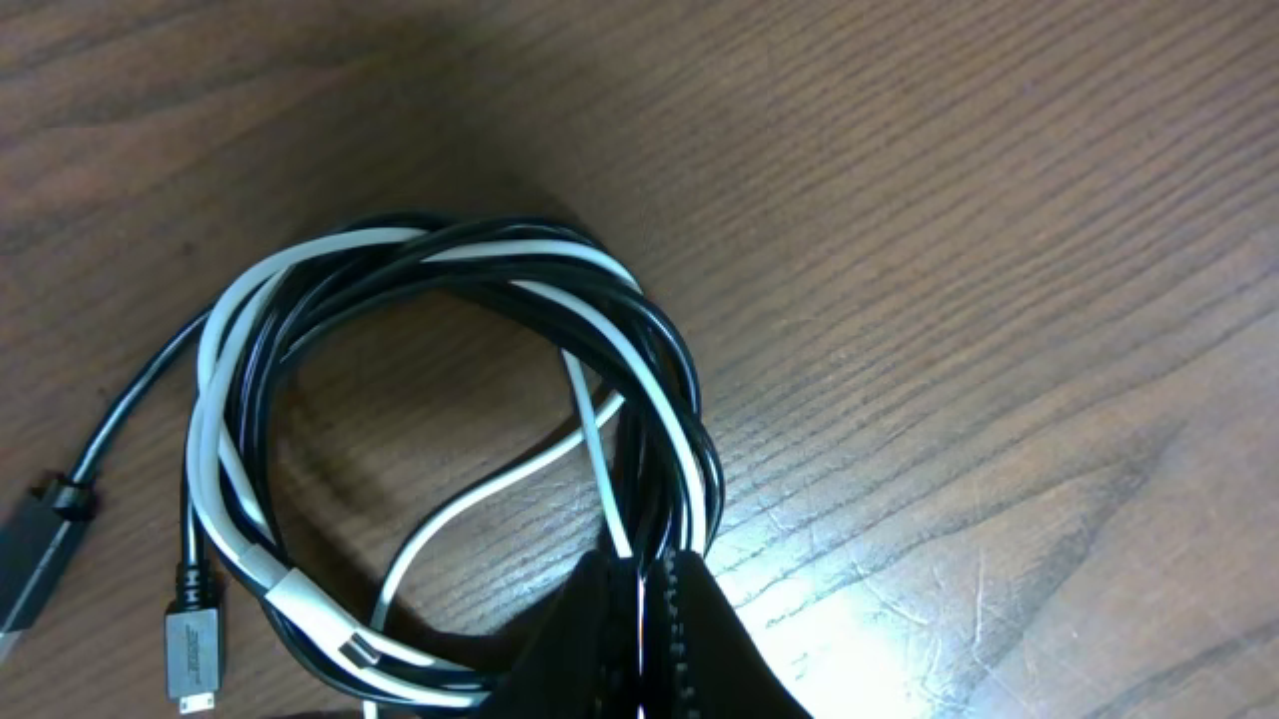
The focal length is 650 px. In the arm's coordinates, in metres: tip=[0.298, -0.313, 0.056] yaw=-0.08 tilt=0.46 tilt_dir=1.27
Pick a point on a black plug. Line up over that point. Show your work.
Black plug: at (46, 526)
Where the gripper would land: (613, 503)
Error right in the picture ~ -0.124 m
Error up in the picture ~ -0.006 m
Picture right, in the arm's axes = (cos(yaw), sin(yaw)) = (cos(-0.08), sin(-0.08)) = (0.997, -0.080)
Picture up, in the arm's axes = (-sin(yaw), cos(yaw)) = (0.080, 0.997)
Move = error right * picture right + error up * picture up = -0.124 * (0.997, -0.080) + (-0.006) * (0.080, 0.997) = (-0.124, 0.004) m
Target = tip + move = (0.298, -0.313) + (-0.124, 0.004) = (0.174, -0.309) m
Distance to move = sqrt((-0.124)**2 + 0.004**2) = 0.124 m
Lined up before the move (within 0.02 m)? 0.124 >= 0.02, so no
